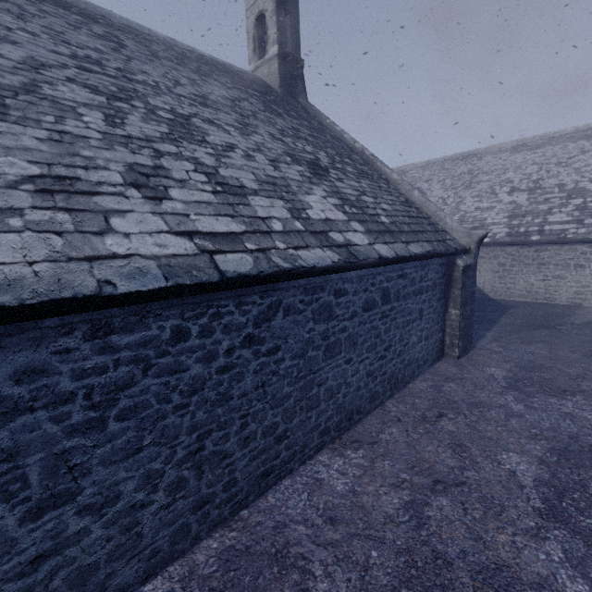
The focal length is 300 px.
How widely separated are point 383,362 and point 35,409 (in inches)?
199

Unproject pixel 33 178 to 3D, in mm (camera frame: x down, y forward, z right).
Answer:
(-1060, 2660, -2357)

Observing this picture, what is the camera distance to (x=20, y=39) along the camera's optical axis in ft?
13.9

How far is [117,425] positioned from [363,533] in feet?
9.25

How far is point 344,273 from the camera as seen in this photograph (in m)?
4.64

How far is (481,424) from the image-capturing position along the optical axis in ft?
16.6

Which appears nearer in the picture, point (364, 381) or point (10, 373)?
point (10, 373)

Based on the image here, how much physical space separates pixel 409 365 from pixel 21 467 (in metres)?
6.28

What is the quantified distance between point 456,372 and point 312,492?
4.91 meters

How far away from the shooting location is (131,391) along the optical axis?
260 centimetres

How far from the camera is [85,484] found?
2.42m

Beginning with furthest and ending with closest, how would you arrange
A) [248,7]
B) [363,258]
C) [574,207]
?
[574,207]
[248,7]
[363,258]

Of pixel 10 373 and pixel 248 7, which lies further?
pixel 248 7

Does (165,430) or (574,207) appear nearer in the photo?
(165,430)

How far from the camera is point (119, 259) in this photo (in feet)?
8.16

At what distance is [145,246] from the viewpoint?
2725mm

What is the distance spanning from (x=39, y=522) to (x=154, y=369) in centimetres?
130

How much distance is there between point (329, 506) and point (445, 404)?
327cm

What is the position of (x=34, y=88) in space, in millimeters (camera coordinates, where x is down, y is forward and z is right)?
(-2523, 3596, -3174)

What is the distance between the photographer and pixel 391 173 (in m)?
9.01

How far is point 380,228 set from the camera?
590 centimetres

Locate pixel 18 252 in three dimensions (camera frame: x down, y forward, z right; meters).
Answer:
(-0.32, 2.13, -2.00)

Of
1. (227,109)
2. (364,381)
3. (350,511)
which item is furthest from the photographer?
(227,109)
